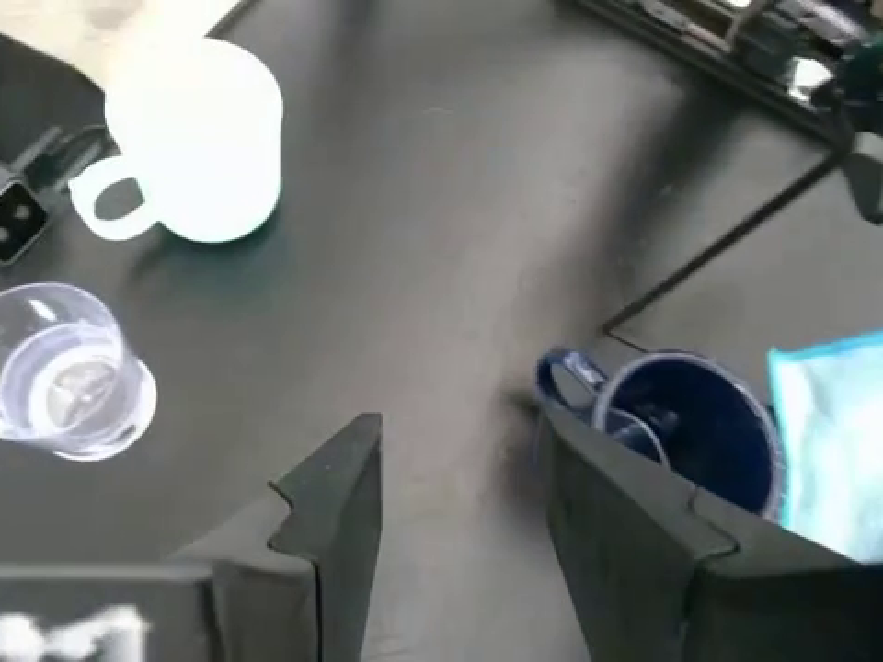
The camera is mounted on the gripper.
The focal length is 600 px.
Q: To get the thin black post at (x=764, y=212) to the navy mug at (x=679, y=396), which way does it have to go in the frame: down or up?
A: Down.
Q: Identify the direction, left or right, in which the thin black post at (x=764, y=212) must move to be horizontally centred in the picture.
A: Left.
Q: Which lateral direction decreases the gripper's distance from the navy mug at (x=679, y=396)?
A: Right.
